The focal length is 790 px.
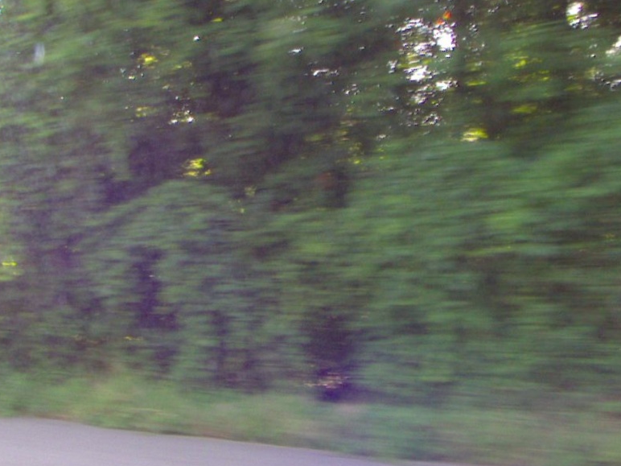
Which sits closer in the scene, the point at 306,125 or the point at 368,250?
the point at 368,250

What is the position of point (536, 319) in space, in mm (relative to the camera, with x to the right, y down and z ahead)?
(2049, 777, 7677)

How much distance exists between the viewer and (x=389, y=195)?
848cm

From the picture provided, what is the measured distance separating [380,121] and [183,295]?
3.16 metres

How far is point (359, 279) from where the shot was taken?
28.0 ft

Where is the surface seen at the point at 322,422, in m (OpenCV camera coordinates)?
(0.10, 1.76, 7.65)

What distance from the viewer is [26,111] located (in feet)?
32.1

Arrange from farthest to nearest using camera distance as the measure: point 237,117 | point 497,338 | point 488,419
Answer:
point 237,117 > point 497,338 > point 488,419

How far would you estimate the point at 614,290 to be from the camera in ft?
23.8

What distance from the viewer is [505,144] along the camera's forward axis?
937 centimetres

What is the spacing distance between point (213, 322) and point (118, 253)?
2.13 metres

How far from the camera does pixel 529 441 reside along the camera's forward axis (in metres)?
6.91

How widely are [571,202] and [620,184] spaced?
0.43 m

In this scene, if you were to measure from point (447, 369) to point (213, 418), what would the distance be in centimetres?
233

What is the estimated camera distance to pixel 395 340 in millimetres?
8380

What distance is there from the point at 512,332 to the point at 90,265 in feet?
16.8

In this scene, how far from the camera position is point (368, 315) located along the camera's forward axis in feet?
27.9

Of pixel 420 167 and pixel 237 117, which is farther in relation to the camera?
pixel 237 117

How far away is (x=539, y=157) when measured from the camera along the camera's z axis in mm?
8537

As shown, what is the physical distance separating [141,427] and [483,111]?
5.27 m

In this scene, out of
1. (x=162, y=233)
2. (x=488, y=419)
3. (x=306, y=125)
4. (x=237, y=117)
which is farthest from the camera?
(x=237, y=117)

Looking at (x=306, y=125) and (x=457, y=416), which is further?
(x=306, y=125)

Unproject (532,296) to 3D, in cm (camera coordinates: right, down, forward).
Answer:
(225, 65, 860)
